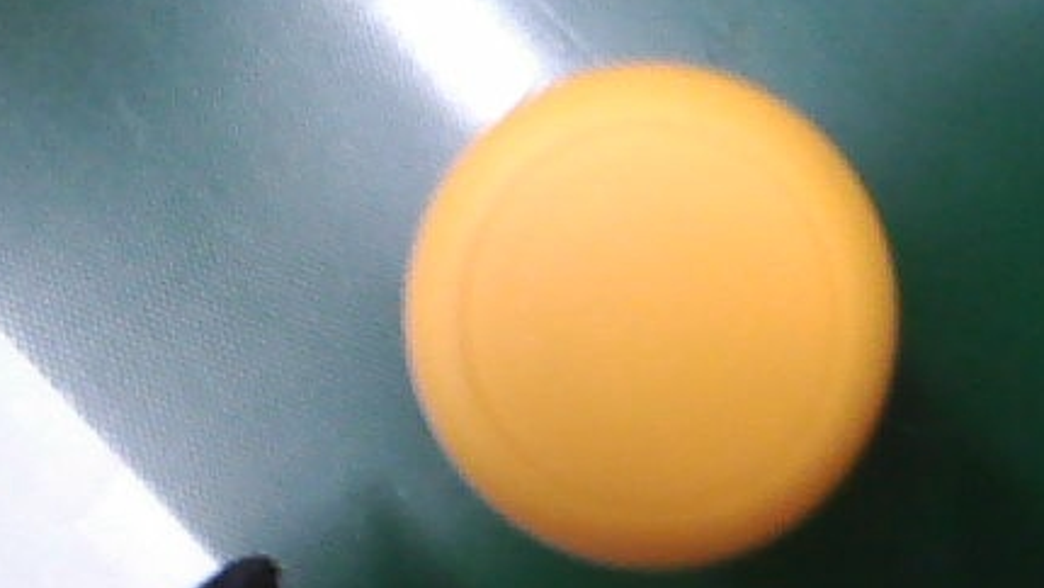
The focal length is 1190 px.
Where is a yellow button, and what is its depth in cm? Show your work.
Pixel: (651, 290)
Endpoints: (478, 140), (830, 493)
Size in the image = √((830 − 478)² + (493 − 140)²) = 499 px
Actual size ≈ 4.7 cm
Depth = focal length × actual size ÷ size in the image = 1190 × 4.7 ÷ 499 = 11.2 cm
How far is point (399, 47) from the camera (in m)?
0.163
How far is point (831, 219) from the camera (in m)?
0.111
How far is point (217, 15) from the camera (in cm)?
16.4
